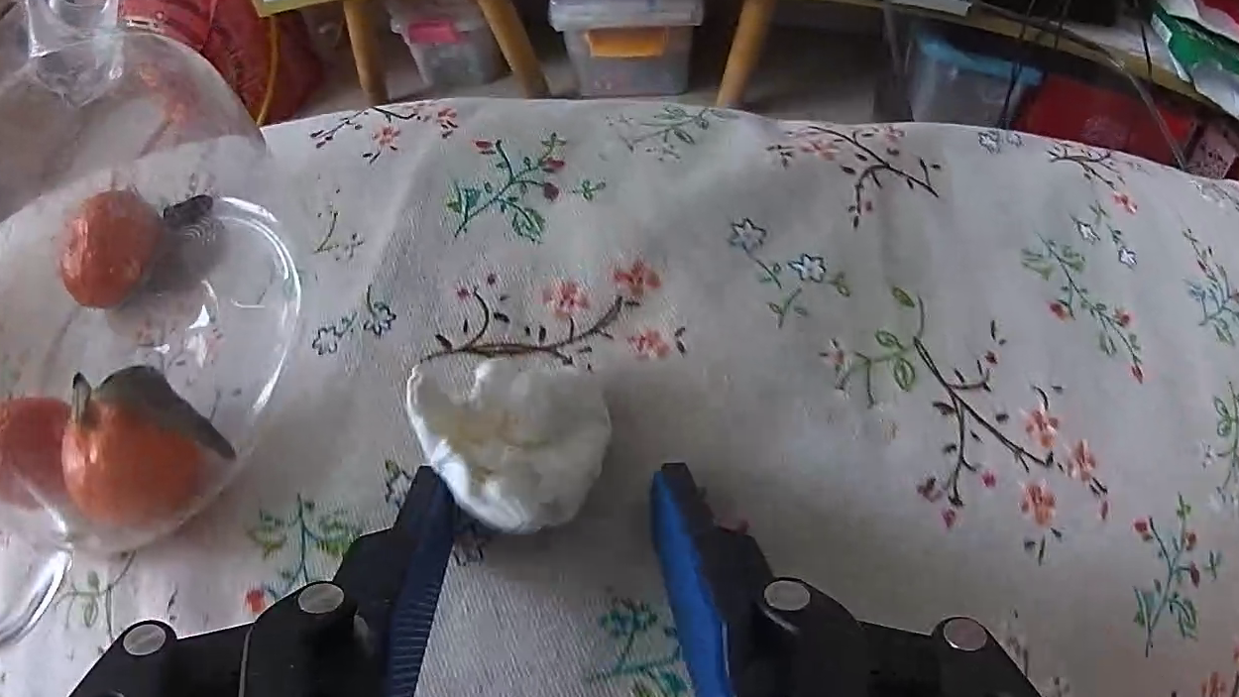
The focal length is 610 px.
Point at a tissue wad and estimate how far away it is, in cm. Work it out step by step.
Position in the image: (516, 438)
Endpoints: (424, 454), (611, 437)
Apparent size = √((611 − 424)² + (454 − 437)²) = 188 px
Physical size ≈ 3.6 cm
Distance from the camera = focal length × physical size / apparent size = 610 × 3.6 / 188 = 11.7 cm
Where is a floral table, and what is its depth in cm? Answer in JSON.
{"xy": [896, 324], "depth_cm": 13.3}
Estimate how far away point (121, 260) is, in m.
0.157
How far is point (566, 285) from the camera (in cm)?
15.0
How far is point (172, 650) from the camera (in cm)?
6.1
